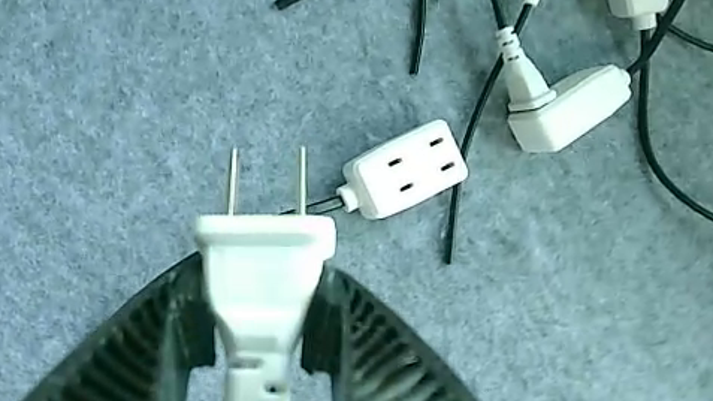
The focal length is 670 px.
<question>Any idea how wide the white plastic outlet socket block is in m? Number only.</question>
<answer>0.030</answer>
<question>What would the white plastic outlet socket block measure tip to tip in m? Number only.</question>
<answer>0.056</answer>
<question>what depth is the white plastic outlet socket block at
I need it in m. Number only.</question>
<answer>0.287</answer>
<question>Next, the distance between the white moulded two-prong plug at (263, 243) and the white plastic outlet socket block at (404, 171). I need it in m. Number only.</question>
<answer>0.174</answer>
